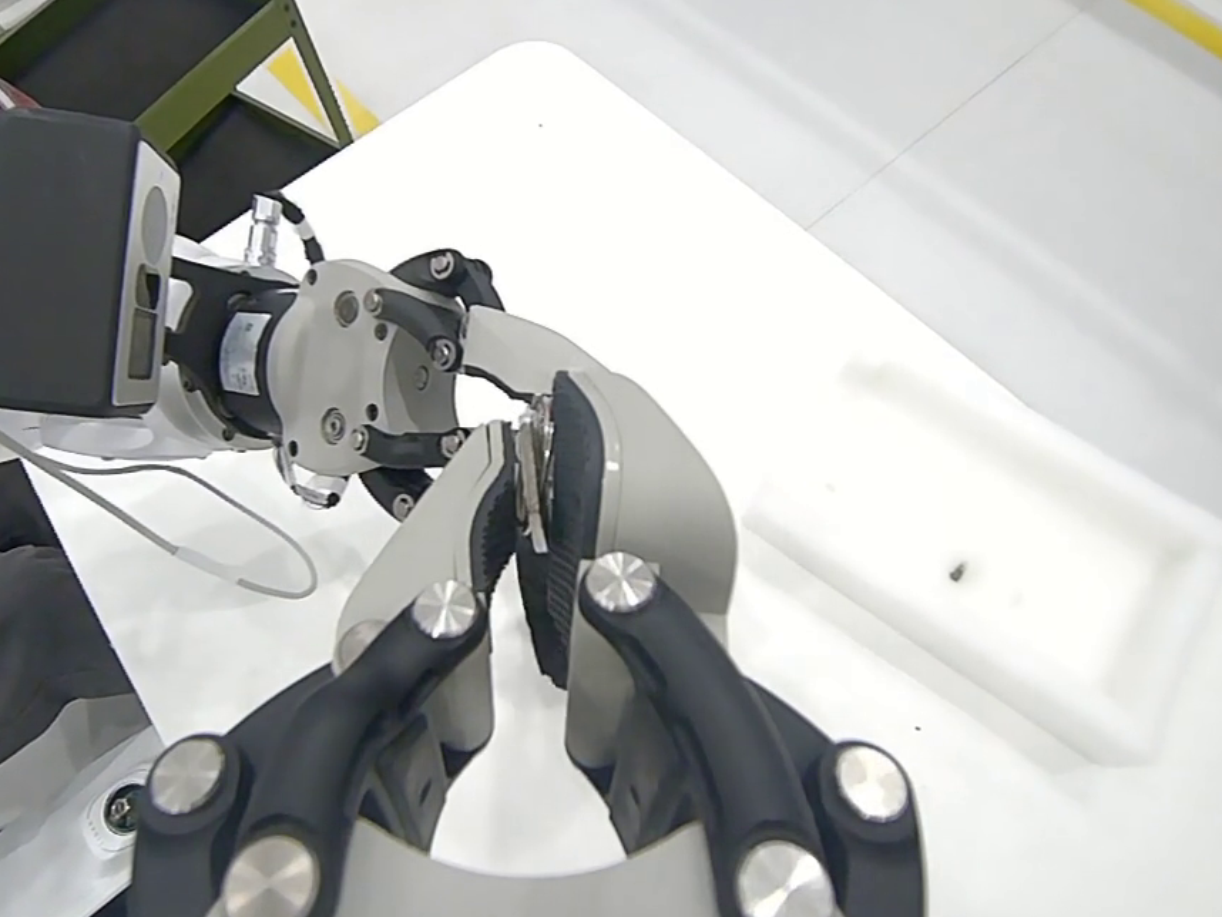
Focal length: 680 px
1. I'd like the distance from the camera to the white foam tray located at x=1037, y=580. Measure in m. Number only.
0.415
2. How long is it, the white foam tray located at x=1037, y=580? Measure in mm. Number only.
250
